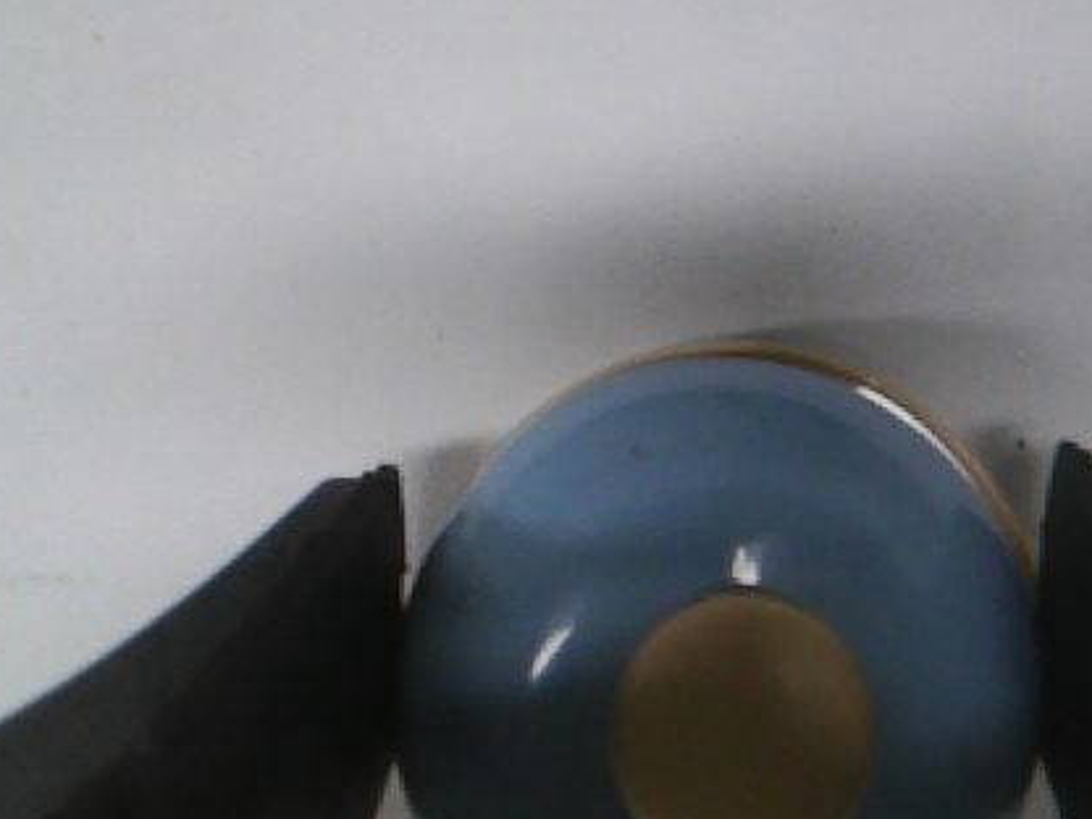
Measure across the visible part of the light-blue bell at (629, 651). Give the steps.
Real size ≈ 4.9 cm
Endpoints: (408, 651), (1035, 651)
Size in pixels = 1035 − 408 = 627 px
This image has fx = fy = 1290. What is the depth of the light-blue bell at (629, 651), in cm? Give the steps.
Depth = focal length × real size ÷ size in pixels = 1290 × 4.9 ÷ 627 = 10.1 cm
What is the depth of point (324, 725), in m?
0.095
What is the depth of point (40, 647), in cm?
12.9
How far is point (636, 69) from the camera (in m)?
0.139
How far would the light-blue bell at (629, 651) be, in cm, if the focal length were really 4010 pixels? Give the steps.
Depth = focal length × real size ÷ size in pixels = 4010 × 4.9 ÷ 627 = 31.3 cm
